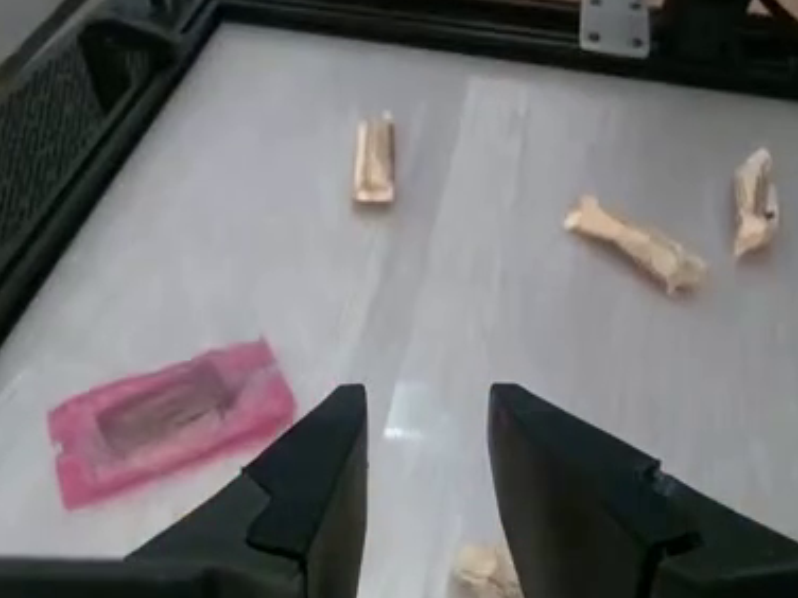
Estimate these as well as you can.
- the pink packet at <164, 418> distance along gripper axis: 19 centimeters
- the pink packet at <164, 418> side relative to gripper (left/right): Left
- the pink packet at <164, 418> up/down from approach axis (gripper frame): 11 centimeters down
